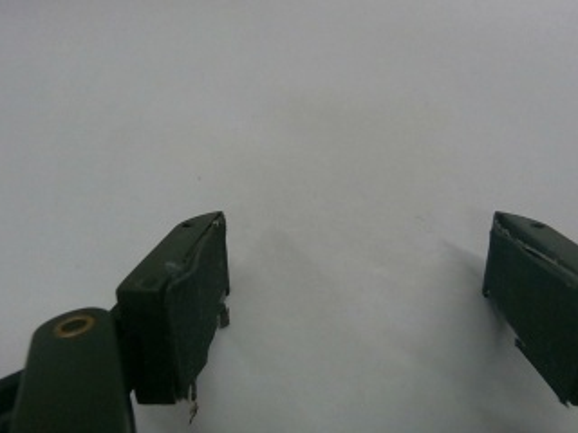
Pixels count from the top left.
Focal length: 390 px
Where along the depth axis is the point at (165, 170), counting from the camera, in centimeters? 14.0 centimeters.
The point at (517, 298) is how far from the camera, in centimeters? 8.1 centimeters.
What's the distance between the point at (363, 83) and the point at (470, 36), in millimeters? 53 millimeters.
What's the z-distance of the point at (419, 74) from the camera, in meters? 0.154 meters.
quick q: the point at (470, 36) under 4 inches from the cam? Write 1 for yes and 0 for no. 0
